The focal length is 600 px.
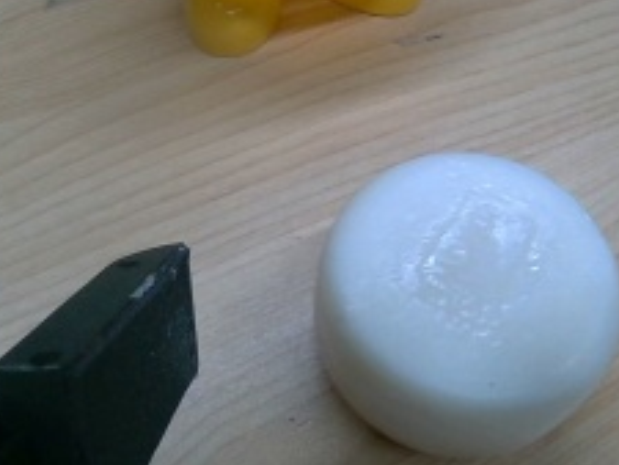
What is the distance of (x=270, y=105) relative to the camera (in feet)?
0.639

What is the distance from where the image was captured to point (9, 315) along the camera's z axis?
6.08 inches

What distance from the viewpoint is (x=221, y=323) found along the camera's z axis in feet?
0.501

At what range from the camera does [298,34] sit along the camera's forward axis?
0.215 meters

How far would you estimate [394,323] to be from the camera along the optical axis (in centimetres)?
11.2

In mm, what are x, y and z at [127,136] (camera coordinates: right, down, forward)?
(-54, -29, 187)

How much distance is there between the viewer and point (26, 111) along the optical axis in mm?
193

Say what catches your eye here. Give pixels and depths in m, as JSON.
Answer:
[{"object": "white puck", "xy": [471, 301], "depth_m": 0.113}]

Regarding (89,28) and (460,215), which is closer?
(460,215)

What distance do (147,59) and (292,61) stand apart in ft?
0.159

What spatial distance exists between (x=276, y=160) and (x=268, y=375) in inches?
2.65

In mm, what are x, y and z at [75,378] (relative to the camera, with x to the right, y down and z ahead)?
(-24, 15, 65)

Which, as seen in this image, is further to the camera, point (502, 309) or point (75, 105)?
point (75, 105)

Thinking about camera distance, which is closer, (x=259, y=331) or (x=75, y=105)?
(x=259, y=331)

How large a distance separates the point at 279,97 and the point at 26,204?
0.266 feet

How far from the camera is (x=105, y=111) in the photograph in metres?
0.193

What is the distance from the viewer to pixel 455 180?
0.129m
